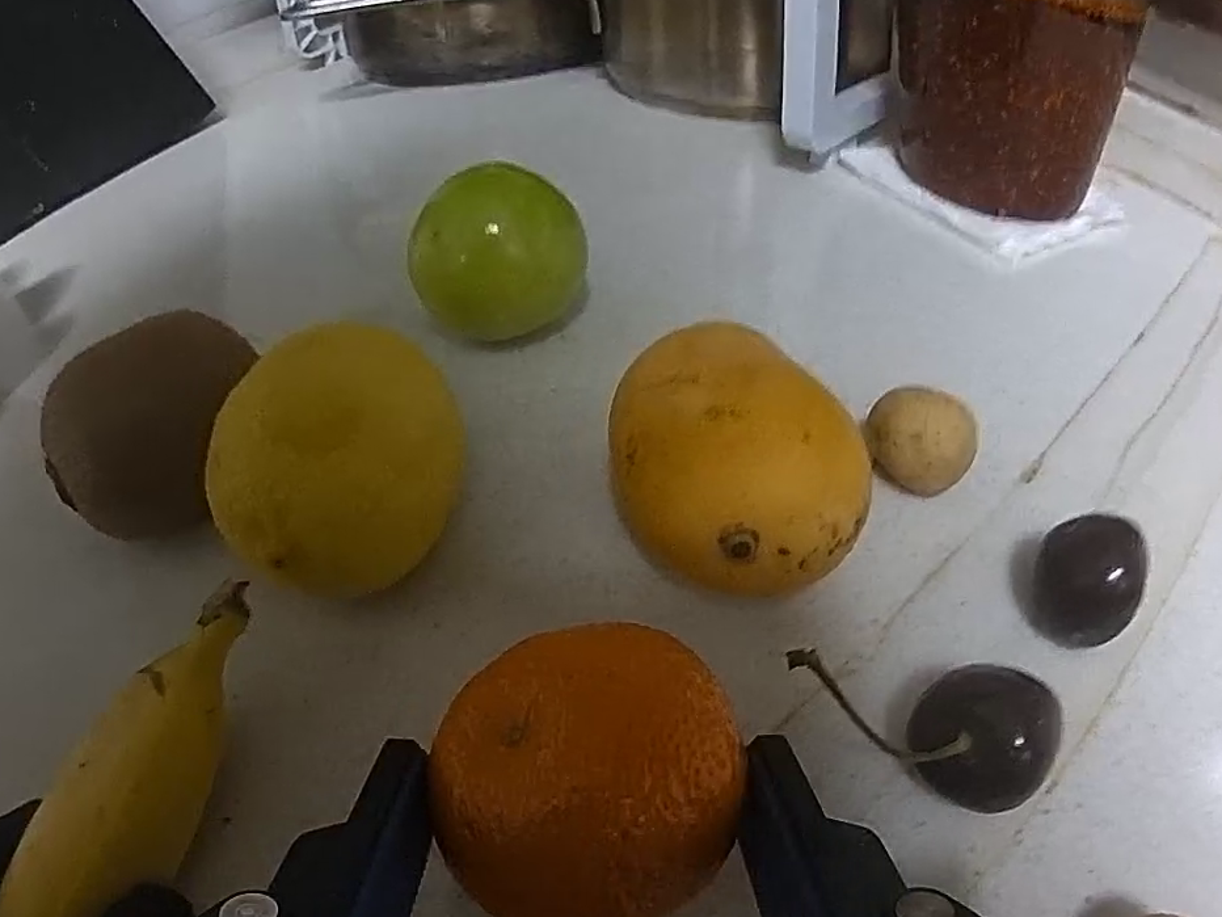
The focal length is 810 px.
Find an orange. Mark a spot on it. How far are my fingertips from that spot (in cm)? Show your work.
Where the fingertips would meet: pixel (588, 767), depth ≈ 12.9 cm
Orange: pixel (586, 778), depth ≈ 9.9 cm
Forward = object depth - fingertip depth = 9.9 - 12.9 = -3.0 cm
Right of the fingertips ≈ -0.1 cm
Down from the fingertips ≈ -0.7 cm
Straight-line distance = sqrt(forward^2 + right^2 + down^2) = sqrt((-3.0)^2 + (-0.1)^2 + (-0.7)^2) = 3.1 cm
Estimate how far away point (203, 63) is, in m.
0.465
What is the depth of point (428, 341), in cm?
24.1
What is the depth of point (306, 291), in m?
0.270
